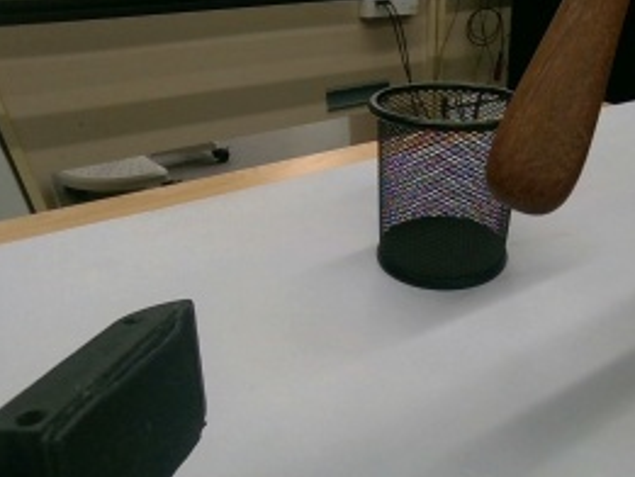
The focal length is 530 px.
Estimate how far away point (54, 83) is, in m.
1.149
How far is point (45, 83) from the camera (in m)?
1.139
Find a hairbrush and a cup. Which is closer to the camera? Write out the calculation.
Hairbrush: pixel (551, 105), depth ≈ 16.5 cm
Cup: pixel (444, 195), depth ≈ 28.1 cm
Comparison: 16.5 < 28.1
Closer: hairbrush
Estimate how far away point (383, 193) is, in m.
0.305
